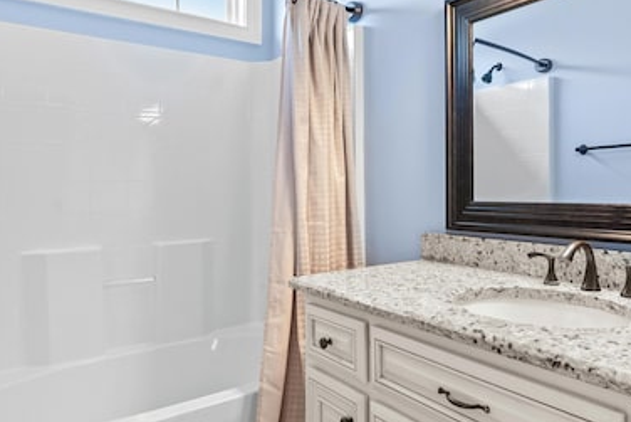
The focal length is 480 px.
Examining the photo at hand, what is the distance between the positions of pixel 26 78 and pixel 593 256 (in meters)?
2.33

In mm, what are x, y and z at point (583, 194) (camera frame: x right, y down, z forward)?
(749, -46, 1248)

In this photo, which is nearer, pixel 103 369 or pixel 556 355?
pixel 556 355

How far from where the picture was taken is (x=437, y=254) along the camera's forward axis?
1688mm

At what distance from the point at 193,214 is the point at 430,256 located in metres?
1.39

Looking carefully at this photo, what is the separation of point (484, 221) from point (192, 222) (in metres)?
1.61

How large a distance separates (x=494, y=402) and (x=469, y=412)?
0.25 feet

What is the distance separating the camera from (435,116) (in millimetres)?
1736

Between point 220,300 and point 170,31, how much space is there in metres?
1.45

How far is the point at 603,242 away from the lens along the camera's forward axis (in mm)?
1192

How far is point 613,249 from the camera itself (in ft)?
3.83

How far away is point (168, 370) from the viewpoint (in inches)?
101

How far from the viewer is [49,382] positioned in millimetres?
2324

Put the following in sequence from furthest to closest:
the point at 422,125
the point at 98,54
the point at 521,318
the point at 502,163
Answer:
1. the point at 98,54
2. the point at 422,125
3. the point at 502,163
4. the point at 521,318

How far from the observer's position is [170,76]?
2556 millimetres

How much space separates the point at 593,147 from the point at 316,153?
1.02 meters

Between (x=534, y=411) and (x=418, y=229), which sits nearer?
(x=534, y=411)

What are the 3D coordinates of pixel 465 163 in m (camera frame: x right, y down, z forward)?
(0.52, -0.16, 1.61)

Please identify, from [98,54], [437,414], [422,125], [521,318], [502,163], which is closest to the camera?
[437,414]

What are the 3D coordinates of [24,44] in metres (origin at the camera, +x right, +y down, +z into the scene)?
(-1.21, -0.71, 2.27)

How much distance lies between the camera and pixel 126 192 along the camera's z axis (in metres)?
2.49

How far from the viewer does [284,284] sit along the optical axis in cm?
187

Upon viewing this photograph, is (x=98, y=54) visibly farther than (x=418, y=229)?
Yes
